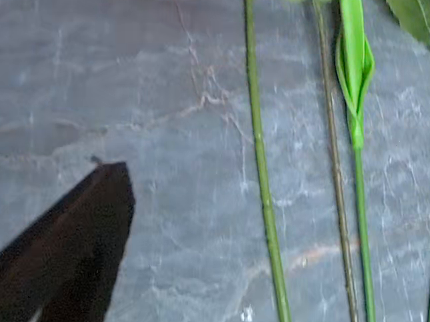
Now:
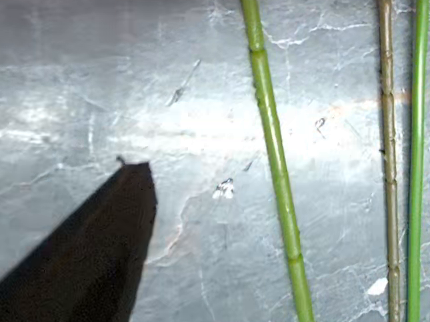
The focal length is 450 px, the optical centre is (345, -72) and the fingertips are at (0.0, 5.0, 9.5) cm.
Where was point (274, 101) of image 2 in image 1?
[276, 238]
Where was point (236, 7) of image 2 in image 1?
[255, 179]
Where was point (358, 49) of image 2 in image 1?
[324, 207]
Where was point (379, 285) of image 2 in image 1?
out of view
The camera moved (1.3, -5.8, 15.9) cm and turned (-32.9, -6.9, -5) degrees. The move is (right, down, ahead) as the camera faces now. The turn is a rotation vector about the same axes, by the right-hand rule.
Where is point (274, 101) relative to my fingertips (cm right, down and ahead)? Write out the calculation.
In image 1: (276, 238)
Lens distortion: small, but non-square pixels can throw off triangulation
Depth ≈ 15.6 cm
Right of the camera ≈ -2.5 cm
Down from the camera ≈ 5.6 cm
Offset = (right, down, depth) - fingertips = (-2.5, 5.6, 15.6) - (0.0, 5.0, 9.5) = (-2.5, 0.6, 6.1) cm
Between the fingers? no
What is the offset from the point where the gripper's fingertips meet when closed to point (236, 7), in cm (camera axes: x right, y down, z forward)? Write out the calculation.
In image 1: (255, 179)
Lens distortion: small, but non-square pixels can throw off triangulation
Depth ≈ 15.1 cm
Right of the camera ≈ -3.7 cm
Down from the camera ≈ 2.5 cm
Offset = (right, down, depth) - fingertips = (-3.7, 2.5, 15.1) - (0.0, 5.0, 9.5) = (-3.7, -2.5, 5.6) cm
Between the fingers? no
